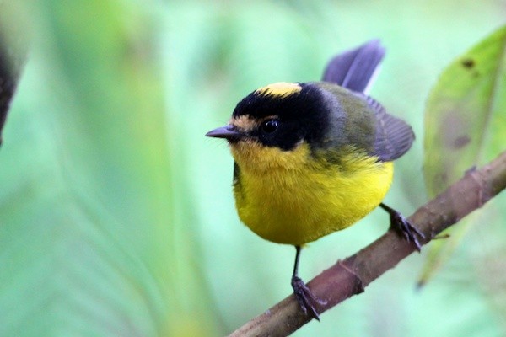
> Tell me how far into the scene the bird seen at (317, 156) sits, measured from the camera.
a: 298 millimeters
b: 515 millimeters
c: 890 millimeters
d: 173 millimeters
a
